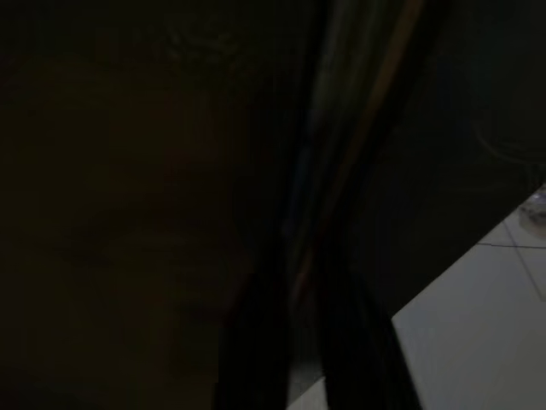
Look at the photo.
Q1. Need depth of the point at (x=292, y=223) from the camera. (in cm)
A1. Approx. 8.7 centimetres

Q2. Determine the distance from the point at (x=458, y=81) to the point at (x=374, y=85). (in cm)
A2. Approx. 1.7 centimetres

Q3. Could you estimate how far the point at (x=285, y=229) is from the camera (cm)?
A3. Approx. 8.8 centimetres

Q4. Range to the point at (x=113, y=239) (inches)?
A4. Approx. 3.5 inches

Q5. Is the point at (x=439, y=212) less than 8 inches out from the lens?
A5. Yes

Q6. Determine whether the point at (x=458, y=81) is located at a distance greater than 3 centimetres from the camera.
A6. Yes

